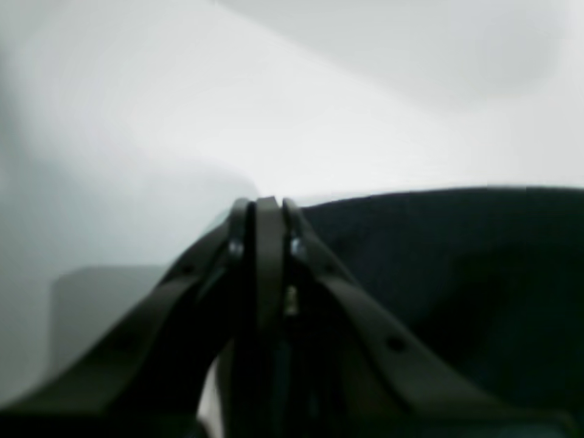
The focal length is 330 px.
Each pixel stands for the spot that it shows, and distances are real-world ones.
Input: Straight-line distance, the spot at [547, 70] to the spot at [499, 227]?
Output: 6.6 centimetres
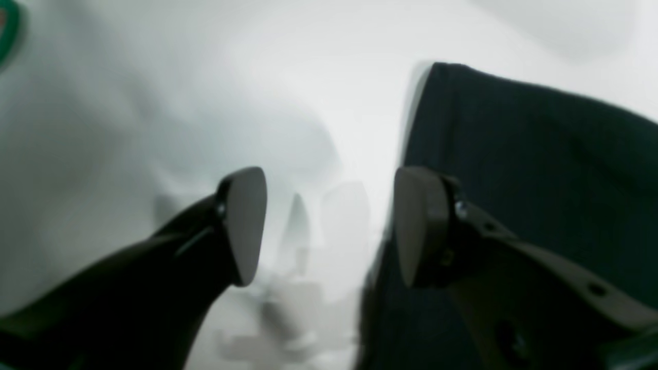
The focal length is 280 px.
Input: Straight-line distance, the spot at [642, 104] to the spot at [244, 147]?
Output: 23.9 centimetres
